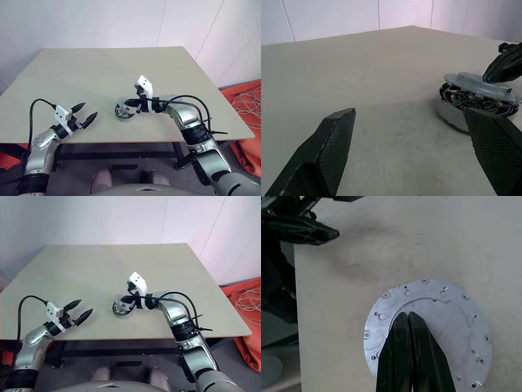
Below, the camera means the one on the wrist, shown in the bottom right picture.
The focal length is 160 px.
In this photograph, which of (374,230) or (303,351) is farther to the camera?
(374,230)

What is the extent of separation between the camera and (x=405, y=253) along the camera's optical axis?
21.9cm

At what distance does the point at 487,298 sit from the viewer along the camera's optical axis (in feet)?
0.552

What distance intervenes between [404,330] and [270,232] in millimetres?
156

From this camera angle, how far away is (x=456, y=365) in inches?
3.71

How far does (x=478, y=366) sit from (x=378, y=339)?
62mm

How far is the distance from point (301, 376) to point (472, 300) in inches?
6.54

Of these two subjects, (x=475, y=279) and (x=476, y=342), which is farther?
(x=475, y=279)

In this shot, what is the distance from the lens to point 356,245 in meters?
0.243

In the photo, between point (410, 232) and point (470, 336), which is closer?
point (470, 336)

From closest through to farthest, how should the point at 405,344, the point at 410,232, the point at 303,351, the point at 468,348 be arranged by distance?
the point at 405,344, the point at 468,348, the point at 303,351, the point at 410,232

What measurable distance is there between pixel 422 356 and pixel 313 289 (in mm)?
190

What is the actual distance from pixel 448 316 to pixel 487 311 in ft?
0.265

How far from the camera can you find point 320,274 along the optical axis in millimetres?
226

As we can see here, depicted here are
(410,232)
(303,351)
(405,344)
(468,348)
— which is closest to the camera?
(405,344)

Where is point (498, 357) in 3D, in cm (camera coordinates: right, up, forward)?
(9.6, -5.6, 14.1)

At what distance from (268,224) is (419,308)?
0.150 meters

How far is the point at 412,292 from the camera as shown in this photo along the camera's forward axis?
108 millimetres

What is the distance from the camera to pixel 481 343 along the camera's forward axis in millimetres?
99

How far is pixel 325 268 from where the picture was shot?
0.757 ft

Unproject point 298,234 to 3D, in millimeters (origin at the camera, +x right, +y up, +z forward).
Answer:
(-83, 54, 146)

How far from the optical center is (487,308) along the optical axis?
0.535 feet

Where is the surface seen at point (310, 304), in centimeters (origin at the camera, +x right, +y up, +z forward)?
(-10.0, -1.4, 20.1)
